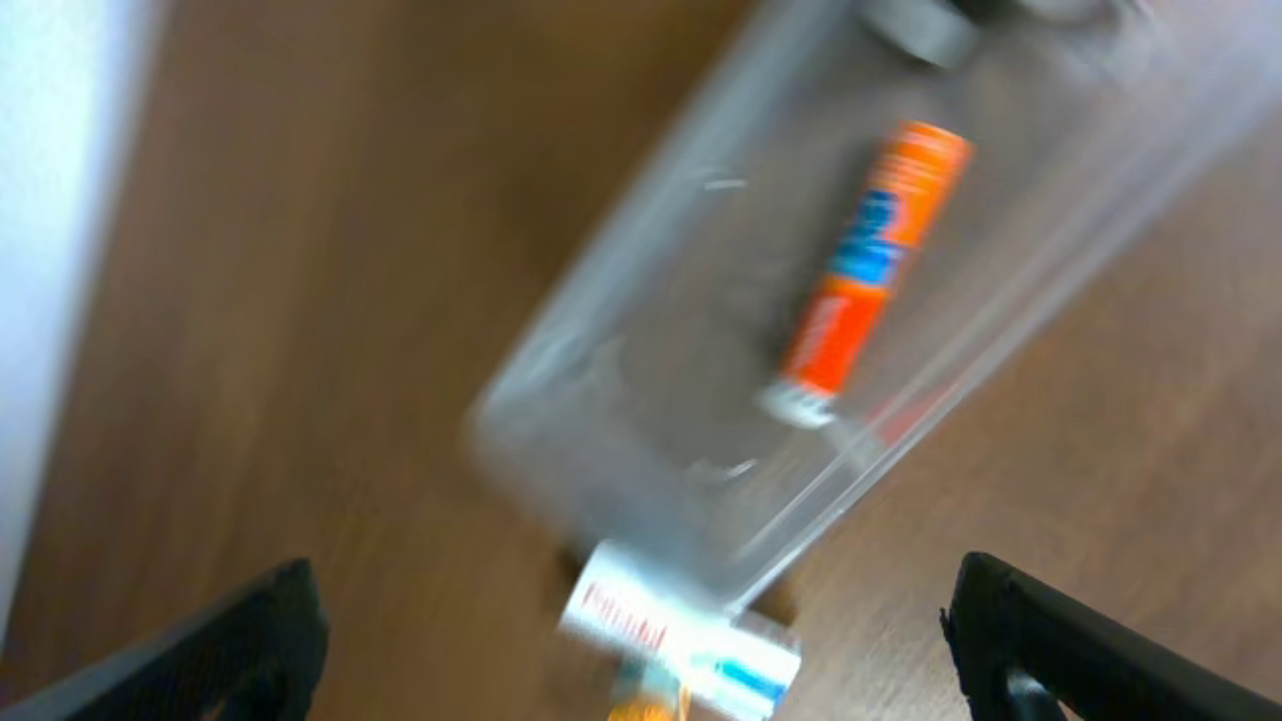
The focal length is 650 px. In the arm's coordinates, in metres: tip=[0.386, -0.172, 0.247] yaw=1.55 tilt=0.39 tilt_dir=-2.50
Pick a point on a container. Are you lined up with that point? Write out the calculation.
Container: at (633, 447)
Going straight down, the gripper lands at: (761, 356)
Offset right in the picture ≈ -0.068 m
Offset up in the picture ≈ -0.055 m
Picture right, in the arm's axes = (cos(yaw), sin(yaw)) = (cos(1.55), sin(1.55)) = (0.021, 1.000)
Picture up, in the arm's axes = (-sin(yaw), cos(yaw)) = (-1.000, 0.021)
Move = offset right · picture right + offset up · picture up = -0.068 · (0.021, 1.000) + (-0.055) · (-1.000, 0.021) = (0.054, -0.069) m
Target = tip + move = (0.386, -0.172) + (0.054, -0.069) = (0.440, -0.241) m
Length of the move = √(0.054² + (-0.069)²) = 0.088 m
Lined up (within 0.02 m)? 0.088 ≥ 0.02, so no
